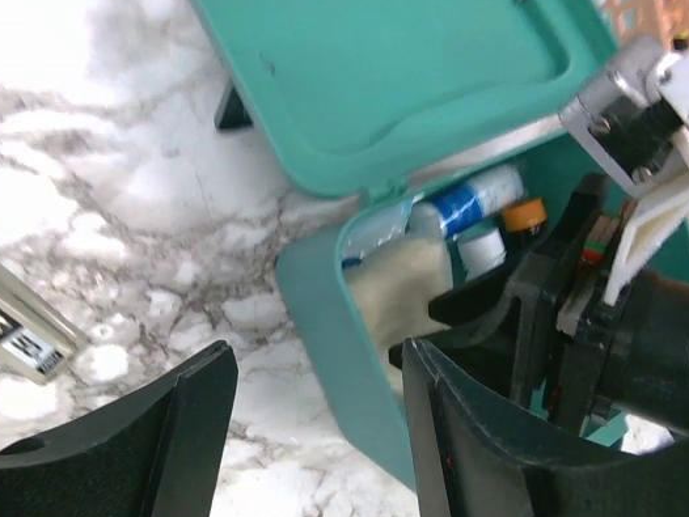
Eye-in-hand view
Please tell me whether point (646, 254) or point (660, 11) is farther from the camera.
point (660, 11)
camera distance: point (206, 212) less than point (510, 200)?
yes
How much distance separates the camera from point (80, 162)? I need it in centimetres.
29.2 cm
